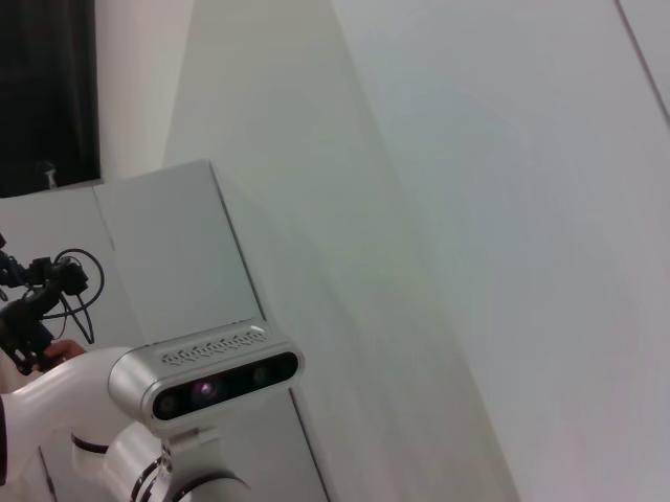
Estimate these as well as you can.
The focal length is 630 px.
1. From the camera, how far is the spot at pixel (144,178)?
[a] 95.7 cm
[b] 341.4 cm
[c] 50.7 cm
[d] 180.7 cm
d
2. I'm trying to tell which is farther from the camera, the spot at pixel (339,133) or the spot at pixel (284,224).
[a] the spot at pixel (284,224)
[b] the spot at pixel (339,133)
a
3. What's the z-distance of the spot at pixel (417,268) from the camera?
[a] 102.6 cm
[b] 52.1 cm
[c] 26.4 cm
a
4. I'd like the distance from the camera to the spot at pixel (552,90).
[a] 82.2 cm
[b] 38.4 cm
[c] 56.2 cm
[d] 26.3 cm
c
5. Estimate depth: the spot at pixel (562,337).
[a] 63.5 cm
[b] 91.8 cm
a
